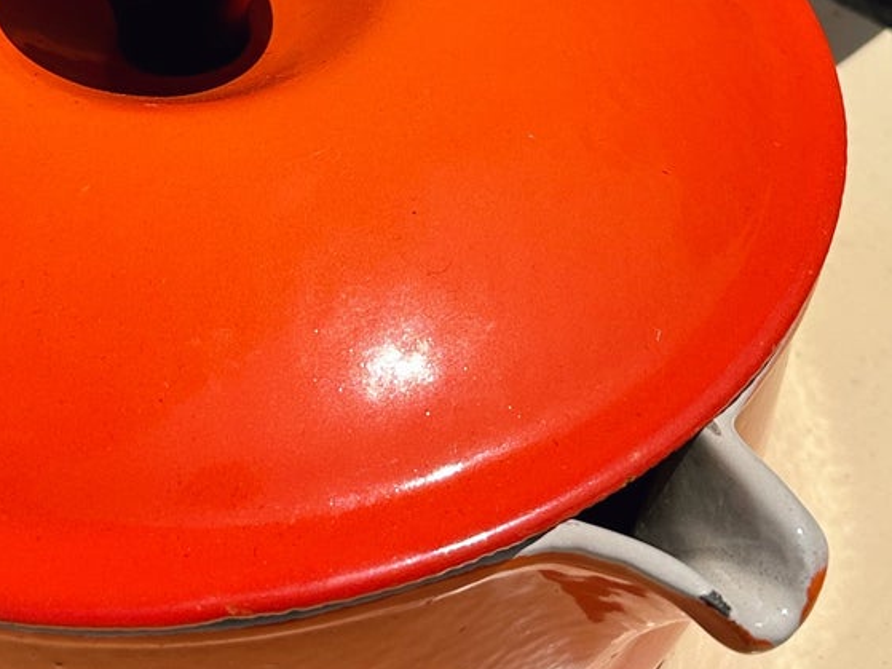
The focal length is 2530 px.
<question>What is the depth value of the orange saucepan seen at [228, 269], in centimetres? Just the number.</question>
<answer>36.6</answer>
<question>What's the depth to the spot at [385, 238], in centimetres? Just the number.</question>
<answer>37.1</answer>
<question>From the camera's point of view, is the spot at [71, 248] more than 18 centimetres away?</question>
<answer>yep</answer>
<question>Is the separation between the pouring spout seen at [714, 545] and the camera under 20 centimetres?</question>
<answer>nope</answer>
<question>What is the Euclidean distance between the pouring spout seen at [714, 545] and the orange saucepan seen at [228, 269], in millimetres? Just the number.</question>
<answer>83</answer>
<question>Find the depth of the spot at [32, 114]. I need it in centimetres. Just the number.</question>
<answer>38.2</answer>
